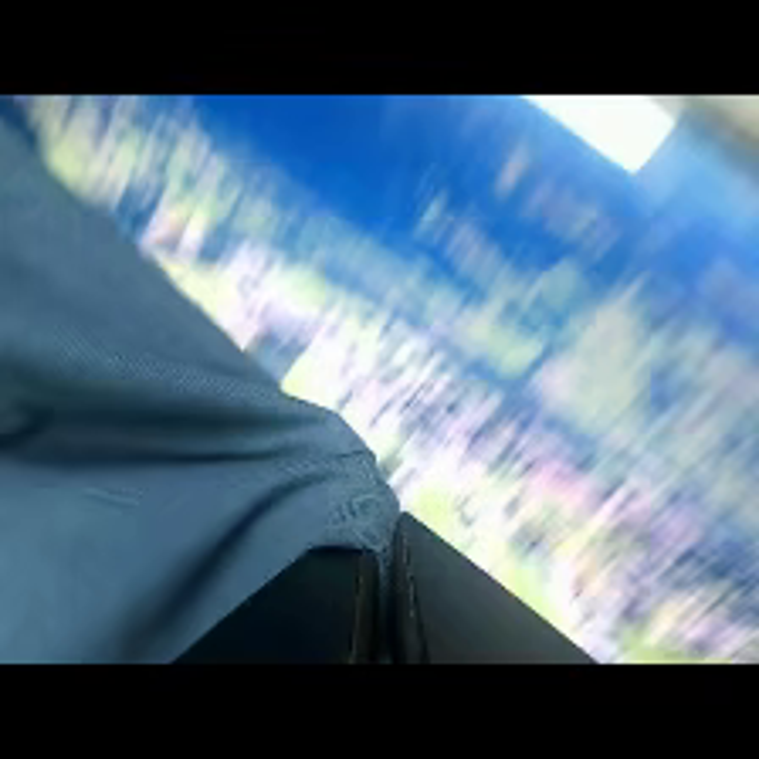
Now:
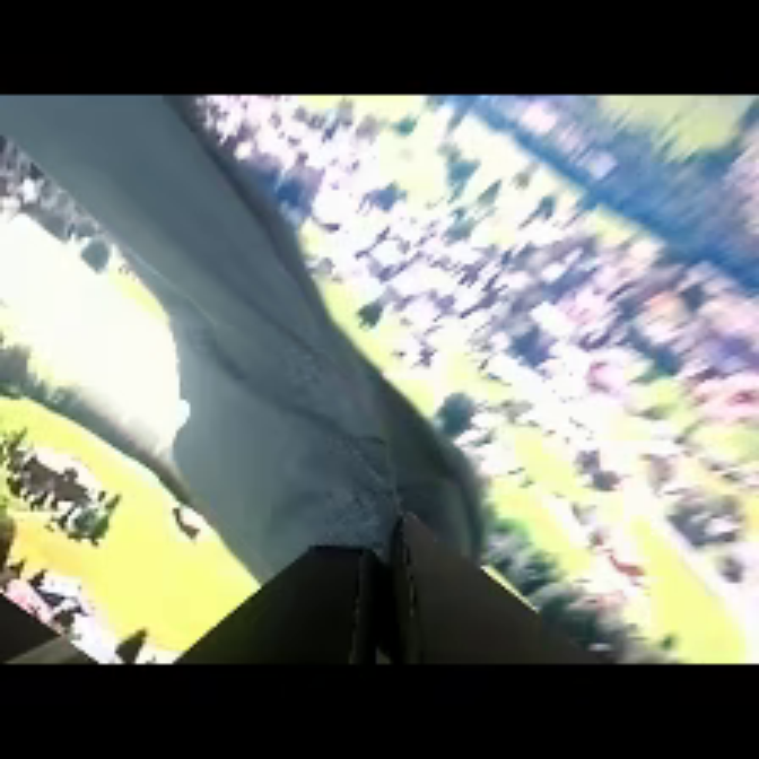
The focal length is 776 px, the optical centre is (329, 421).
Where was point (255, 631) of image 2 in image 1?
on the gripper
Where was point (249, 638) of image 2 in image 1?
on the gripper
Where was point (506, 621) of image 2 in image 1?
on the gripper
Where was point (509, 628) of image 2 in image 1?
on the gripper
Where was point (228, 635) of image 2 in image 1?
on the gripper
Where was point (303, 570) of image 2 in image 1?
on the gripper
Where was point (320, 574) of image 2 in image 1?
on the gripper
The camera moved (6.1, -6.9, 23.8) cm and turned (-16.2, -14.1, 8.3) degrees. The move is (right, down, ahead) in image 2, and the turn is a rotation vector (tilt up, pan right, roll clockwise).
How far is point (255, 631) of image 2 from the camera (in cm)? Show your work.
In image 1: it moves with the camera, so can't triangulate
Depth ≈ 10.9 cm
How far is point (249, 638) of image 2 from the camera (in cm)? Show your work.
In image 1: it moves with the camera, so can't triangulate
Depth ≈ 10.8 cm
